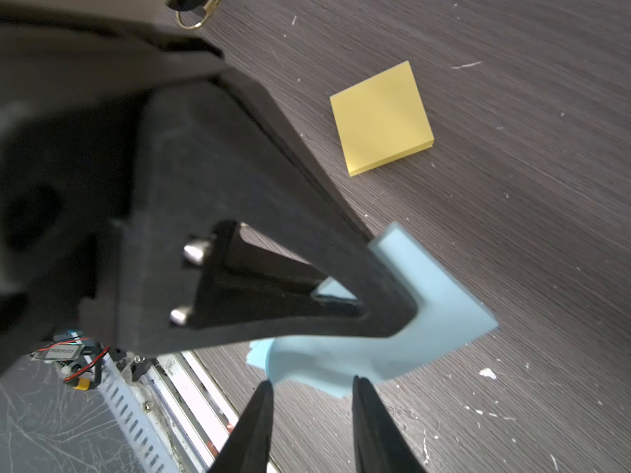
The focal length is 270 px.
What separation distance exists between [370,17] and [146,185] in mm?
306

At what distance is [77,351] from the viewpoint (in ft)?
0.984

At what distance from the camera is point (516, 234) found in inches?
8.05

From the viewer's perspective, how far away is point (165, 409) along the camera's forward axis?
29.2cm

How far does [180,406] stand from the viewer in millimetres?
289

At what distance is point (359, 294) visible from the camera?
0.073 metres

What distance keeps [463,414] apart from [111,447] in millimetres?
384

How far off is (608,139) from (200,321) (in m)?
0.288

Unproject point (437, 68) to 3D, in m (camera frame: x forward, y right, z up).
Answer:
(0.238, 0.110, 0.141)

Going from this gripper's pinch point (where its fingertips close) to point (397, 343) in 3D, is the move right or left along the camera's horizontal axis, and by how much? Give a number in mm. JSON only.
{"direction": "right", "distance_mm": 27}

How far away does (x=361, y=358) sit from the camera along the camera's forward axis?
3.88 inches

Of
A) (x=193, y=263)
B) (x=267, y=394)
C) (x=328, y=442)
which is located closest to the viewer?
(x=193, y=263)

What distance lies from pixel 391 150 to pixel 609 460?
255mm

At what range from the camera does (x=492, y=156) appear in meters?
0.216

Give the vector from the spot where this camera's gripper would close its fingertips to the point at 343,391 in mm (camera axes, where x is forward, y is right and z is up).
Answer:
(15, 10, -9)

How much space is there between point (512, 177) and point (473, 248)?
0.060m

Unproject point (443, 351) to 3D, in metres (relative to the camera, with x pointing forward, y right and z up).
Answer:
(0.093, 0.046, -0.038)

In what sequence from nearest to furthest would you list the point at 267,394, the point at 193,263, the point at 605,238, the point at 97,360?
the point at 193,263, the point at 267,394, the point at 605,238, the point at 97,360

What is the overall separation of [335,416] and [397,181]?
0.670 feet

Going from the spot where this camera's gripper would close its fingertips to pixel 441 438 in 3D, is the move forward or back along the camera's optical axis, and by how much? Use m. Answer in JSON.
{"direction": "forward", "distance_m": 0.111}

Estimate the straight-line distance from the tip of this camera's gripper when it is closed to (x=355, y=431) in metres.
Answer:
0.017

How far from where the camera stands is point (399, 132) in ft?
0.762

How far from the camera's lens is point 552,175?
7.91 inches

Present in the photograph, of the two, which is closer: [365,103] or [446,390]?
[446,390]

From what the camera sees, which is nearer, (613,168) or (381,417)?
(381,417)

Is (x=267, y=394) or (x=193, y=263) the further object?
(x=267, y=394)

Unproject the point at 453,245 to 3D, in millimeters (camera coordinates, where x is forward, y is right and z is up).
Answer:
(218, 115, -7)
